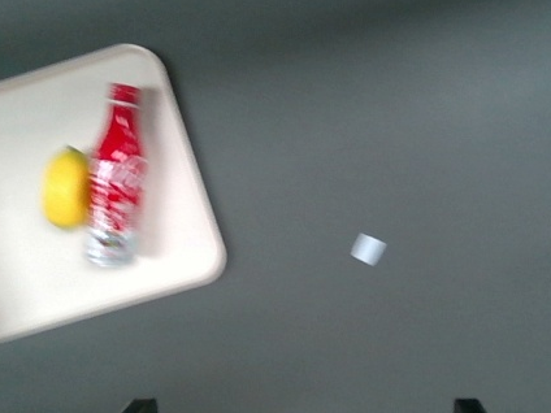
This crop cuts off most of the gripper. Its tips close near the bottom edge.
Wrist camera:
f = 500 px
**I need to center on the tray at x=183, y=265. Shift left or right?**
Left

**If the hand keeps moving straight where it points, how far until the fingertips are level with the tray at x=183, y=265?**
41.2 centimeters

